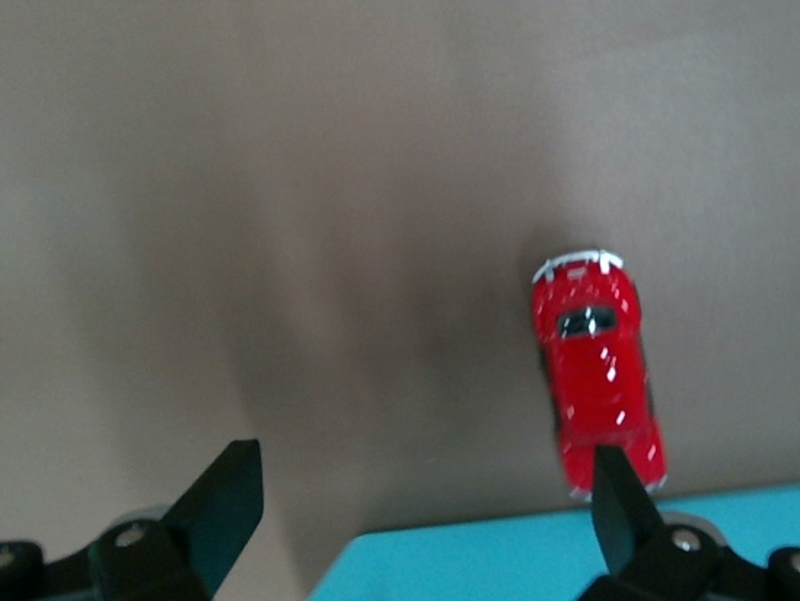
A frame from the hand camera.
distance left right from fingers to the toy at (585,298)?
right by 60 millimetres
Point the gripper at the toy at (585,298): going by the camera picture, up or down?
up
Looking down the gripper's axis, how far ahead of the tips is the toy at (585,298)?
about 75 millimetres
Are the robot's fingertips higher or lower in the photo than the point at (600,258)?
lower
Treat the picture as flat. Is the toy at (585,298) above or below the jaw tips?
above
